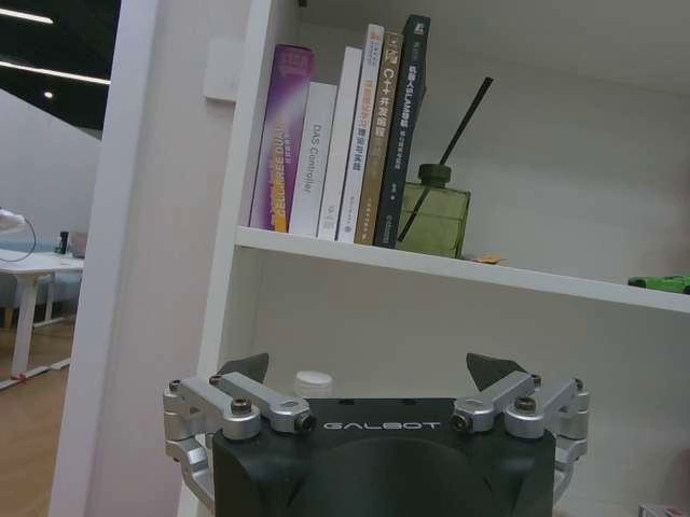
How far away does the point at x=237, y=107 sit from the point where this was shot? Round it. In this image, the depth of the point at x=237, y=107 is roughly 39 cm.
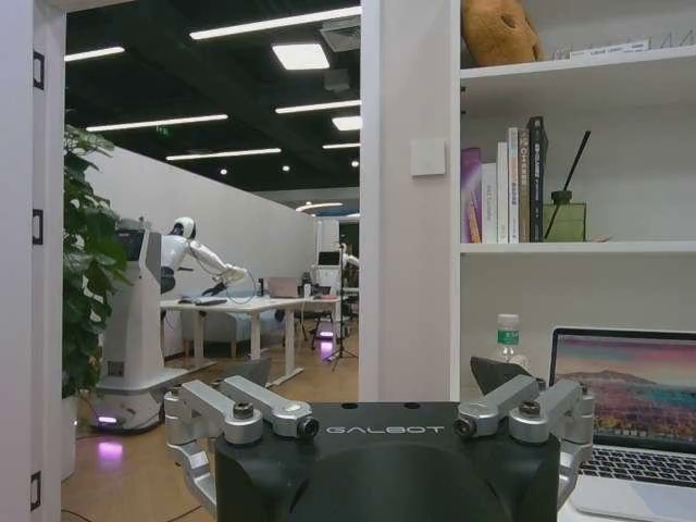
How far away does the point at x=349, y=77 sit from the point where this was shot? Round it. In this image, the depth of the point at x=349, y=77 is roughly 561 cm.
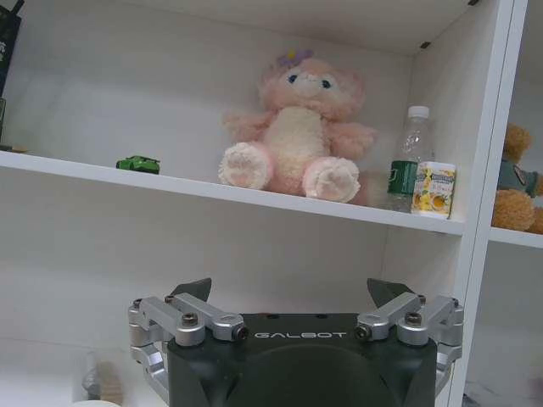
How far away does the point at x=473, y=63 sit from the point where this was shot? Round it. In this image, the depth of the point at x=473, y=63 is roughly 48 cm.
